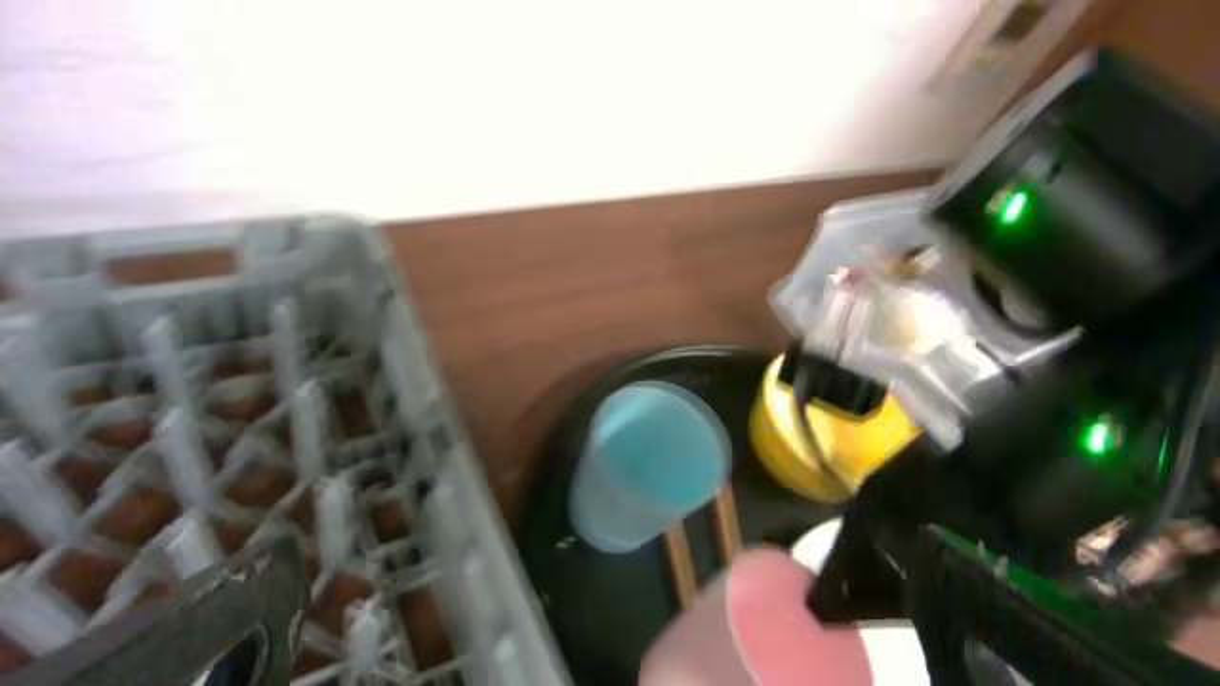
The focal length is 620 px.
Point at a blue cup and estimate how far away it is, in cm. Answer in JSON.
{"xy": [654, 465], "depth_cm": 38.2}
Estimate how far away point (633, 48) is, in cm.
49.9
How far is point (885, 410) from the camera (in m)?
0.486
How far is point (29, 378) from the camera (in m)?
0.294
